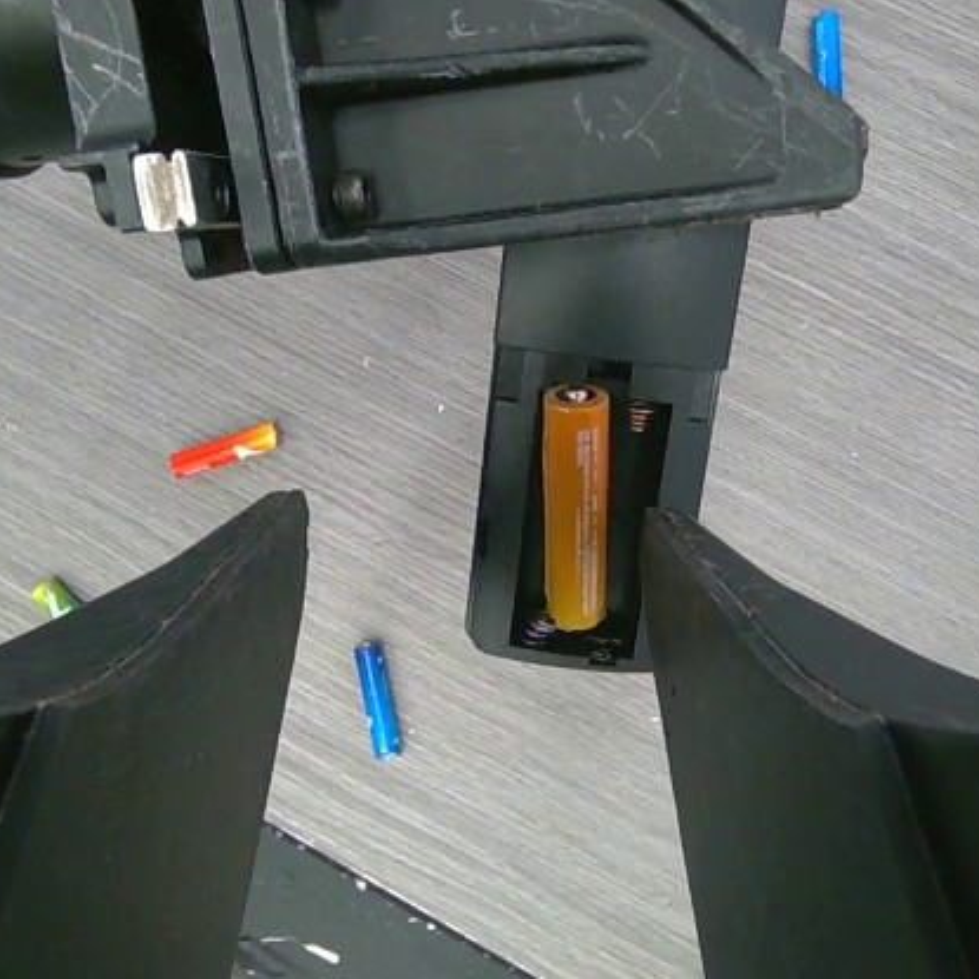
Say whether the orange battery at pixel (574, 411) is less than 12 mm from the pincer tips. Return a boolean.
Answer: False
